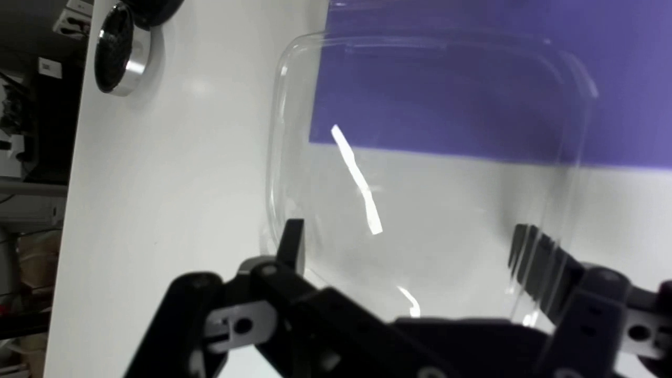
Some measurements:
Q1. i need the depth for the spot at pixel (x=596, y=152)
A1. 15.8cm

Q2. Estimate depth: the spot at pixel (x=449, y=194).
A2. 19.7cm

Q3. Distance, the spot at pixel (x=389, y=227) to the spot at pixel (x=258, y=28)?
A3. 19.4cm

